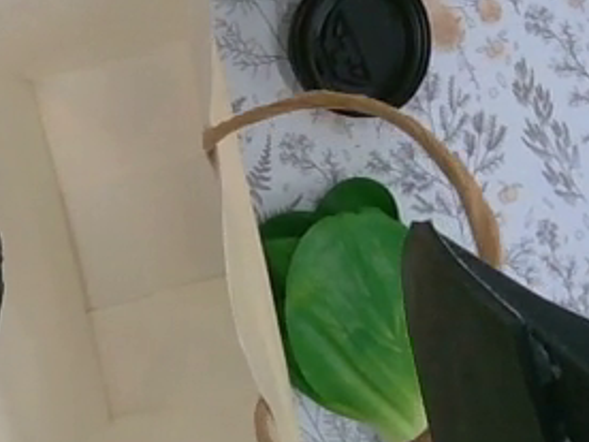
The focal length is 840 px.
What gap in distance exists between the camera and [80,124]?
1.603 feet

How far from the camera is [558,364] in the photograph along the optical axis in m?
0.09

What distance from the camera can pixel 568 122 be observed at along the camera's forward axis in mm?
603

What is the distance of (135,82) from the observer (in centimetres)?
49.9

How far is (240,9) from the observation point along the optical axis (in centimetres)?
52.1

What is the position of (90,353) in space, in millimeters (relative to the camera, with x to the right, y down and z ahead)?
(-117, 75, 480)

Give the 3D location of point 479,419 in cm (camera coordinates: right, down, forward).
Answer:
(2.4, 2.6, 11.5)

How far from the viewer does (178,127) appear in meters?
0.51

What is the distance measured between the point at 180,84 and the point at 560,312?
0.42 meters

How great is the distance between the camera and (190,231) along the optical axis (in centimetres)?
51.4

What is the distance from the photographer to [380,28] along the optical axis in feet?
1.73

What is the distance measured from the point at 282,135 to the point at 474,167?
137 millimetres

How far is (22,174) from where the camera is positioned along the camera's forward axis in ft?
1.37

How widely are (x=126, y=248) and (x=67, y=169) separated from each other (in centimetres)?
5.9

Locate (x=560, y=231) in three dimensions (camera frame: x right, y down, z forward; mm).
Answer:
(182, 6, 602)

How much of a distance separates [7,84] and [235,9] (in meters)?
0.17
